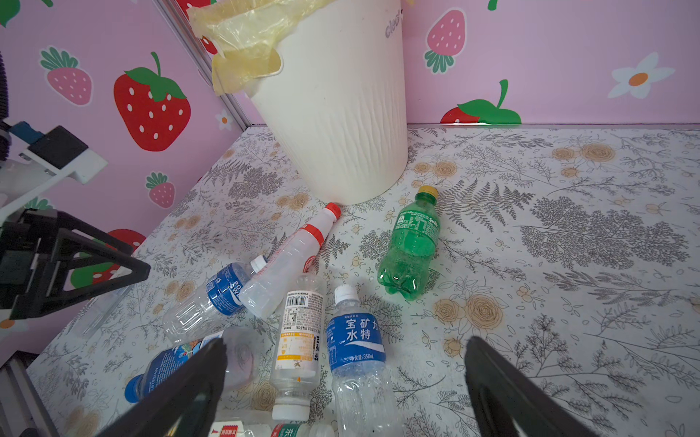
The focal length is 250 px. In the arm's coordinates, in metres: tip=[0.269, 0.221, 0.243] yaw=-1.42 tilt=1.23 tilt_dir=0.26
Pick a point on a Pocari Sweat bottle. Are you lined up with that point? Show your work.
Pocari Sweat bottle: pixel (365, 402)
Where the gripper would land, going straight down: (407, 417)
Offset right in the picture: about -0.033 m
Offset up in the picture: about 0.008 m
Picture right, in the arm's axes = (cos(yaw), sin(yaw)) = (cos(-1.42), sin(-1.42)) = (0.150, -0.989)
Picture up, in the arm's axes = (-sin(yaw), cos(yaw)) = (0.989, 0.150)
Move = offset right * picture right + offset up * picture up = -0.033 * (0.150, -0.989) + 0.008 * (0.989, 0.150) = (0.003, 0.034) m
Target = tip + move = (0.269, 0.221) + (0.003, 0.034) = (0.272, 0.255) m
Length of the move = sqrt(0.003^2 + 0.034^2) = 0.034 m
Lined up (within 0.02 m)? 0.034 >= 0.02, so no
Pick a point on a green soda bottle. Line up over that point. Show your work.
Green soda bottle: pixel (402, 275)
Where the gripper would land, going straight down: (407, 417)
Offset right in the picture: about 0.022 m (as if seen from straight overhead; perspective puts the point's pixel left of the landing spot)
Offset up in the picture: about 0.123 m
Picture right, in the arm's axes = (cos(yaw), sin(yaw)) = (cos(-1.42), sin(-1.42)) = (0.150, -0.989)
Picture up, in the arm's axes = (-sin(yaw), cos(yaw)) = (0.989, 0.150)
Move = offset right * picture right + offset up * picture up = 0.022 * (0.150, -0.989) + 0.123 * (0.989, 0.150) = (0.125, -0.003) m
Target = tip + move = (0.269, 0.221) + (0.125, -0.003) = (0.394, 0.218) m
Length of the move = sqrt(0.125^2 + (-0.003)^2) = 0.125 m
Lined up already (within 0.02 m)? 0.125 >= 0.02, so no
